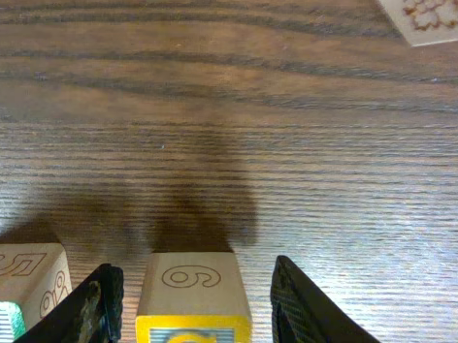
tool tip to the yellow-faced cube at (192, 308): 1.6 centimeters
